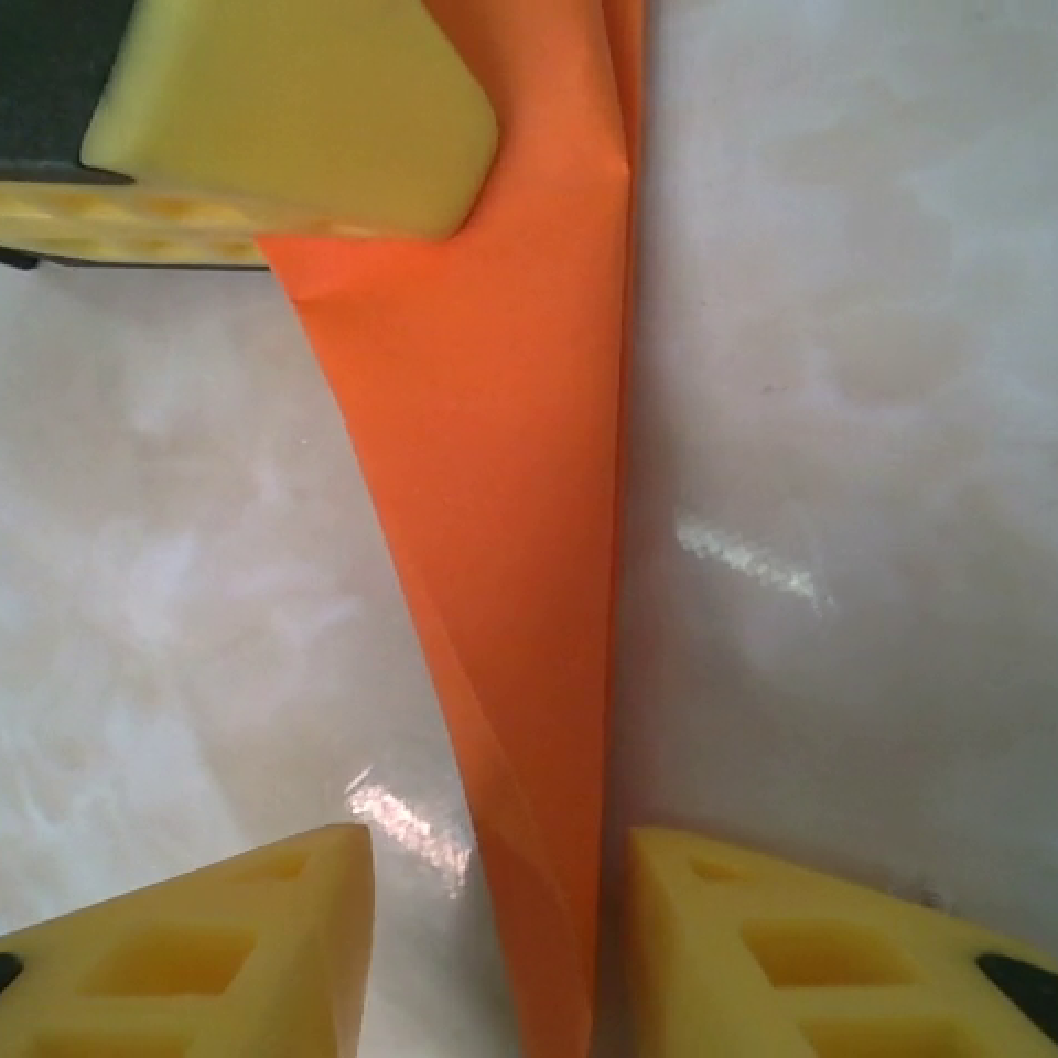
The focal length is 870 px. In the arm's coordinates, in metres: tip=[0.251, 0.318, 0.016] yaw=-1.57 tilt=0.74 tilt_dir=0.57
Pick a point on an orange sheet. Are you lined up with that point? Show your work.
Orange sheet: pixel (468, 351)
Going straight down, the gripper lands at: (520, 857)
Gap right in the image ≈ -0.002 m
Gap up in the image ≈ 0.056 m
Image right, in the arm's axes = (cos(yaw), sin(yaw)) = (cos(-1.57), sin(-1.57)) = (0.001, -1.000)
Image up, in the arm's axes = (-sin(yaw), cos(yaw)) = (1.000, 0.001)
Move = gap right × image right + gap up × image up = -0.002 × (0.001, -1.000) + 0.056 × (1.000, 0.001) = (0.056, 0.002) m
Target = tip + move = (0.251, 0.318) + (0.056, 0.002) = (0.307, 0.320) m
Length of the move = √(0.056² + 0.002²) = 0.056 m
Lined up (within 0.02 m)? 0.056 ≥ 0.02, so no
